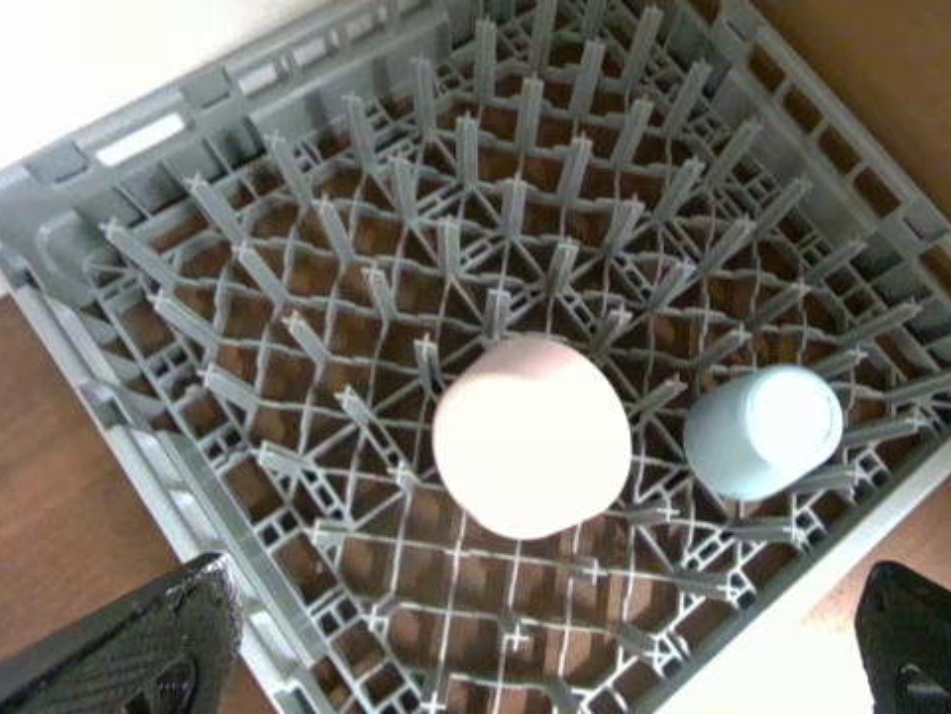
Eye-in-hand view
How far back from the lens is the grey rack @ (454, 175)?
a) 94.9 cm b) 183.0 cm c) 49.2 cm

c

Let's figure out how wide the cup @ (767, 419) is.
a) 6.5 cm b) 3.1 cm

a

